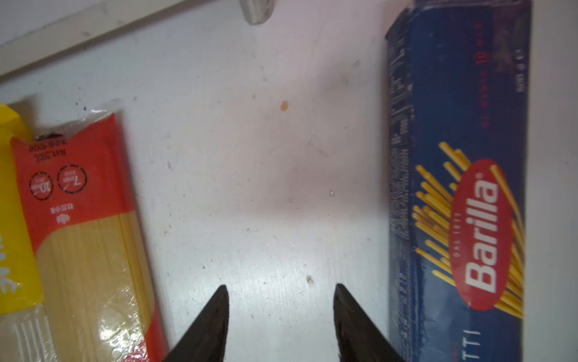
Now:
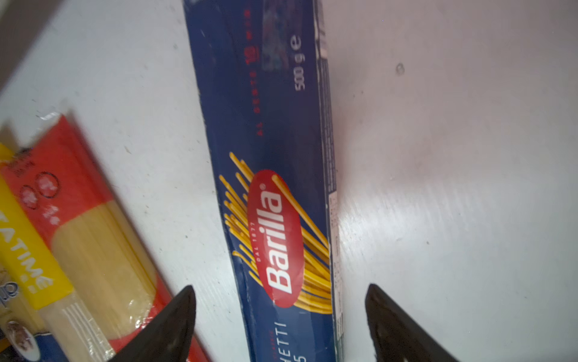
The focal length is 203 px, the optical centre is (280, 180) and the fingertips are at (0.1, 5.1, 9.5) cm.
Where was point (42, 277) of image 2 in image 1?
[5, 279]
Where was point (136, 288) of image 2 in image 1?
[130, 314]
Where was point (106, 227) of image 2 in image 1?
[121, 239]
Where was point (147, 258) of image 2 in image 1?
[150, 282]
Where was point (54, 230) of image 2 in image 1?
[56, 229]
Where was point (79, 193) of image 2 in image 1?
[105, 196]
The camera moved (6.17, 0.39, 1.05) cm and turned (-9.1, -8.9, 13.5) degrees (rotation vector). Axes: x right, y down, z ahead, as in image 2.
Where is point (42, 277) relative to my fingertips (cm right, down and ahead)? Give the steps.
In image 1: (5, 279)
Lens distortion: small
With the camera's turn undone = (5, 279) rotated by (9.1, 8.9, -13.5) degrees = (113, 274)
Parallax in x = 113 - 42 = 71 px
Pixels from centre = 113 - 280 = -167 px
Depth = (focal length * move right - pixels from centre * move ahead) / parallax = (203 * 6.17 - (-167) * 1.05) / 71 = (1252.51 - (-175.35)) / 71 = 1427.86 / 71 = 20.1 cm
Right of the camera ~ -23.7 cm
Down from the camera ~ 8.9 cm
Offset = (right, down, depth) - fingertips = (-23.7, 8.9, 20.1) - (0.1, 5.1, 9.5) = (-23.8, 3.8, 10.6) cm
Between the fingers? no
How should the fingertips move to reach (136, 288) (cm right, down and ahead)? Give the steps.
In image 1: (130, 314)
Lens distortion: small
With the camera's turn undone = (130, 314) rotated by (9.1, 8.9, -13.5) degrees = (209, 286)
Parallax in x = 209 - 136 = 73 px
Pixels from centre = 209 - 280 = -71 px
Depth = (focal length * move right - pixels from centre * move ahead) / parallax = (203 * 6.17 - (-71) * 1.05) / 73 = (1252.51 - (-74.55)) / 73 = 1327.06 / 73 = 18.2 cm
Right of the camera ~ -12.9 cm
Down from the camera ~ 9.0 cm
Offset = (right, down, depth) - fingertips = (-12.9, 9.0, 18.2) - (0.1, 5.1, 9.5) = (-13.0, 3.9, 8.7) cm
Between the fingers? no
